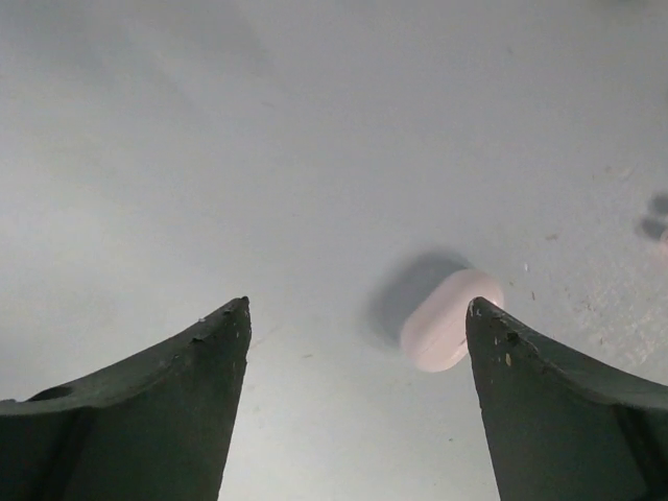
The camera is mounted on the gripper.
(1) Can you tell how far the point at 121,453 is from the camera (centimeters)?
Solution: About 7.2cm
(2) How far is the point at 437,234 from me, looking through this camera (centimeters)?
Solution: About 25.2cm
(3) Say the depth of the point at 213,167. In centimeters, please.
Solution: About 23.3cm
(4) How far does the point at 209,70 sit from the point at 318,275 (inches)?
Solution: About 4.6in
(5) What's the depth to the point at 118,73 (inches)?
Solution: About 8.6in
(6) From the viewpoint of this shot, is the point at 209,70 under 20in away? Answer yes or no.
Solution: Yes
